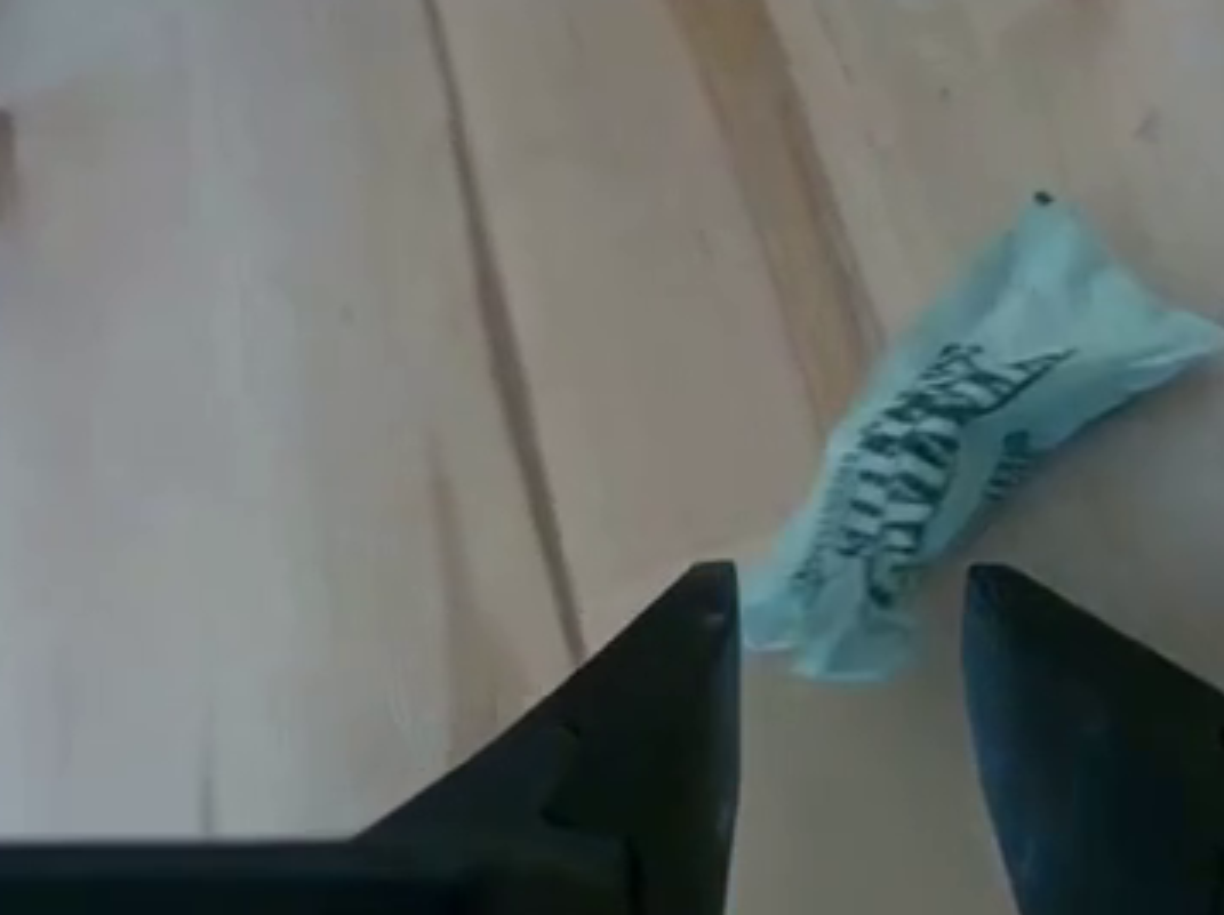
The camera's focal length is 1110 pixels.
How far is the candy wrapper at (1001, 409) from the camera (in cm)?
11.3
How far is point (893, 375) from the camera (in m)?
0.12
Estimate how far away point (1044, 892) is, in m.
0.09
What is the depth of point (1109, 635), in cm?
8.8
